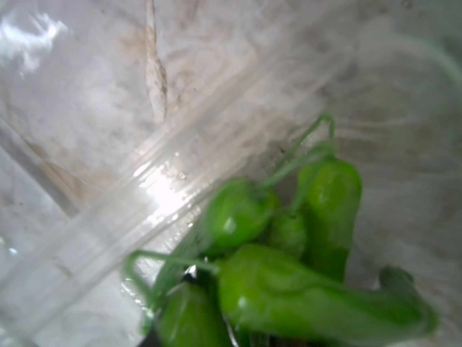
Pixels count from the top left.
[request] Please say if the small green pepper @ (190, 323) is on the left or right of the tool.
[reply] left
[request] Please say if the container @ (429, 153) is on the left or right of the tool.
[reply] right
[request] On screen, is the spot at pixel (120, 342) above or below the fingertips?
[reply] below
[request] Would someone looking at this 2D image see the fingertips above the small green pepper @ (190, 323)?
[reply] yes
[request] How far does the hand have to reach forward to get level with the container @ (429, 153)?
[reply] 26 millimeters
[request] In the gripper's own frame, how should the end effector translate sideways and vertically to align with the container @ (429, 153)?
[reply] right: 95 millimeters, up: 53 millimeters
